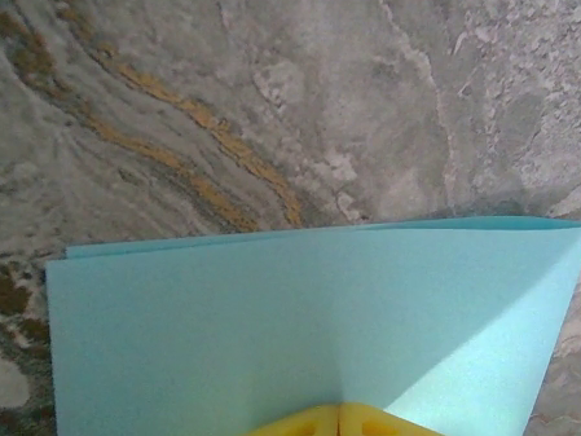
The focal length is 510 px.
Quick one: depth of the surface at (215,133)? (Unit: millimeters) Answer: Depth: 65 millimeters.
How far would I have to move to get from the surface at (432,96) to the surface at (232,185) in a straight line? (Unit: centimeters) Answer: ~3.6 centimeters
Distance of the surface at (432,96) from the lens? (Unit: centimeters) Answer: Maybe 8.0 centimeters.
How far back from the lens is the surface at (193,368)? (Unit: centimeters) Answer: That's 7.3 centimeters.
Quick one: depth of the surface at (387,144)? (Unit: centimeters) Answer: It's about 7.8 centimeters away.
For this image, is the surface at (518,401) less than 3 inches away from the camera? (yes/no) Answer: No.
